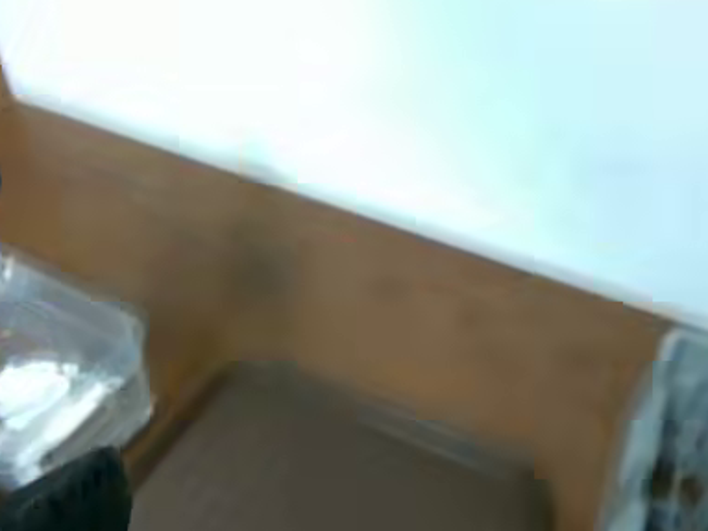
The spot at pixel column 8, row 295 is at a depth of 21.9in.
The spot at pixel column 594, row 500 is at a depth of 17.4in.
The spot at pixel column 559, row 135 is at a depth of 21.4in.
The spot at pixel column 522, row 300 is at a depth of 24.1in.
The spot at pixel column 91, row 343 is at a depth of 20.6in.
